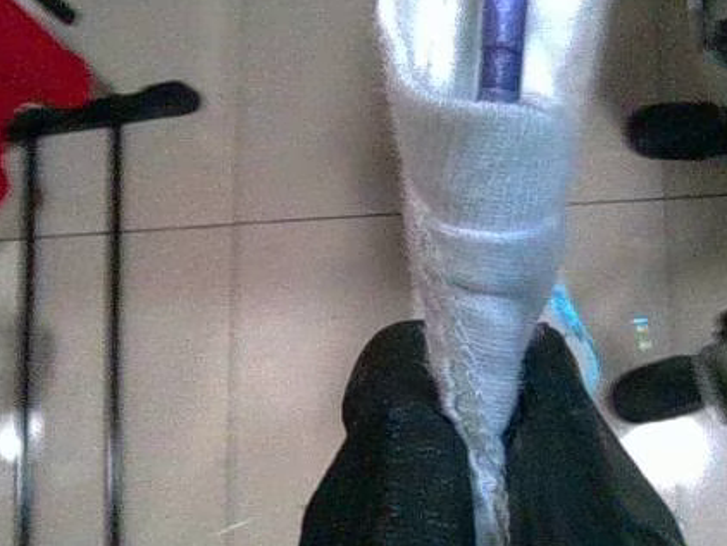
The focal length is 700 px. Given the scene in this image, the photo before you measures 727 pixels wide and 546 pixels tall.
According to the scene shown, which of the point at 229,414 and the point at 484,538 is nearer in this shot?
the point at 484,538

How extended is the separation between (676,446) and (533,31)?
796mm

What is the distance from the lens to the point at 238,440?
0.889m

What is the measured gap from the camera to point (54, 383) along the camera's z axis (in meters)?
0.973

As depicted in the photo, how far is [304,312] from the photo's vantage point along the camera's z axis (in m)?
0.901

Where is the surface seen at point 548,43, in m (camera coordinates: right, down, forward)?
(0.018, -0.022, 0.068)

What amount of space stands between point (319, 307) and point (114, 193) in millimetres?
342

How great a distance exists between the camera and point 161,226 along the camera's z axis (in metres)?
0.972

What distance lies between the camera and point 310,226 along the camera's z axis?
919 millimetres

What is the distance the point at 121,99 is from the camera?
1000 mm

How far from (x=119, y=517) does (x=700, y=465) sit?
0.724m

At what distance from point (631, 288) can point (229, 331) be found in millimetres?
505

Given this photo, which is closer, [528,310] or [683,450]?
[528,310]

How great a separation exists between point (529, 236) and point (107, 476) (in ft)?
3.140

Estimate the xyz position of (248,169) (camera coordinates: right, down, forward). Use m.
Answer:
(-0.152, -0.136, 0.954)

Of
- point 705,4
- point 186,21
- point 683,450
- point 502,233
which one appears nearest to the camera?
point 502,233

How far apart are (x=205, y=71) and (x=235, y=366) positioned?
1.350 feet

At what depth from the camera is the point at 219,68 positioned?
3.251ft

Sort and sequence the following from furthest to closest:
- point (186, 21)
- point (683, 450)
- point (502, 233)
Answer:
point (186, 21) > point (683, 450) > point (502, 233)

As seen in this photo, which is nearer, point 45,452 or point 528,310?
point 528,310

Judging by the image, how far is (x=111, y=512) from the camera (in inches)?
35.75

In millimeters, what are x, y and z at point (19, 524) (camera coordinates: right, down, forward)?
(-459, 338, 939)

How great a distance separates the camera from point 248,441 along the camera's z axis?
88.5cm
